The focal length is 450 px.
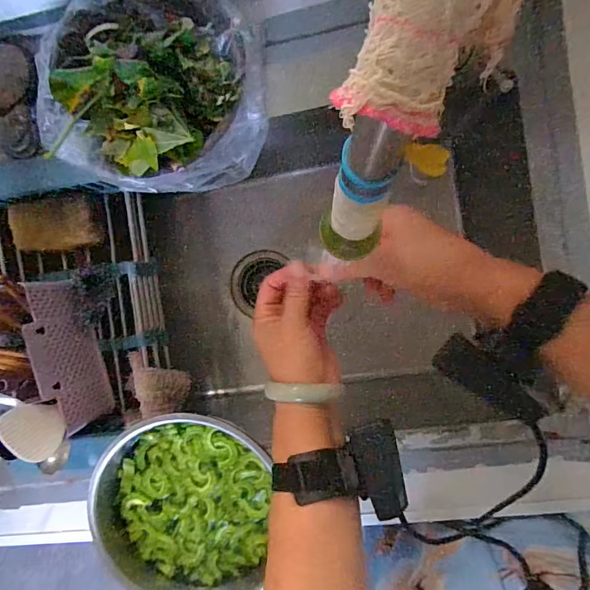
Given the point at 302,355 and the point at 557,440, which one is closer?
the point at 302,355

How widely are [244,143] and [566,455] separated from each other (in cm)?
48.0

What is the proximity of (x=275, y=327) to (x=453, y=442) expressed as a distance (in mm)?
237

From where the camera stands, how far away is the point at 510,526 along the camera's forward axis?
461mm

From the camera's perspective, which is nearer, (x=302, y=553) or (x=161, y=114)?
(x=302, y=553)

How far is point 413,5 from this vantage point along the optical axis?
0.143 meters

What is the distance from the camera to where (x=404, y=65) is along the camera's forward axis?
0.495ft

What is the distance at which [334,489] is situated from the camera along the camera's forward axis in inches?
13.99

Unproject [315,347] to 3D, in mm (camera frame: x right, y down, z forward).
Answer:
(17, 45, 395)

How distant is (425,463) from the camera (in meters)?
0.485

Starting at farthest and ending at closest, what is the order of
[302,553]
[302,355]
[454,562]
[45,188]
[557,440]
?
[45,188], [557,440], [454,562], [302,355], [302,553]

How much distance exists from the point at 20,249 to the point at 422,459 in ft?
1.806

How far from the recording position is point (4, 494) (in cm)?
54.3

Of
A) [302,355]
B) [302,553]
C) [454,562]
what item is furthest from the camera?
[454,562]

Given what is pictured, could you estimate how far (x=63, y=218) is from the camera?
56.3 cm

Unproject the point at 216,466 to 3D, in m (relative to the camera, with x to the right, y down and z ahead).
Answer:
(-0.083, 0.179, 0.467)

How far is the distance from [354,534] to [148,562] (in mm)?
259

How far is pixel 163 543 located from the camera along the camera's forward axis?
475mm

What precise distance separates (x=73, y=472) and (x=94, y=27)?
500mm

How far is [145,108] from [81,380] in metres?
0.328

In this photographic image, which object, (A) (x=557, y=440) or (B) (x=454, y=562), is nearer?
(B) (x=454, y=562)

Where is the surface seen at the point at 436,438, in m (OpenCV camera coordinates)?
(0.148, 0.151, 0.485)

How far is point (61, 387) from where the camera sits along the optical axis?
505mm
